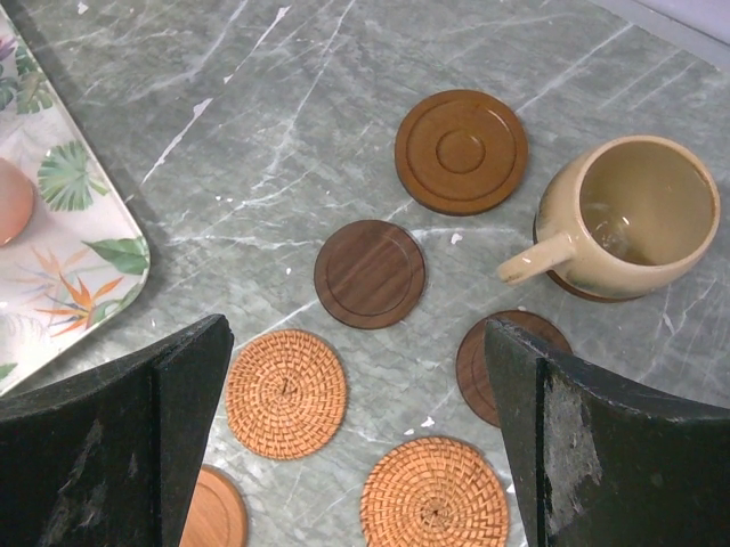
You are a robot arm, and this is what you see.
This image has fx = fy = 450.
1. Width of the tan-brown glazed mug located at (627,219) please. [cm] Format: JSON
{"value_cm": 9.6}
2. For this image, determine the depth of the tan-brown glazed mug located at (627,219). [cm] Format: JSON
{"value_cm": 33.1}
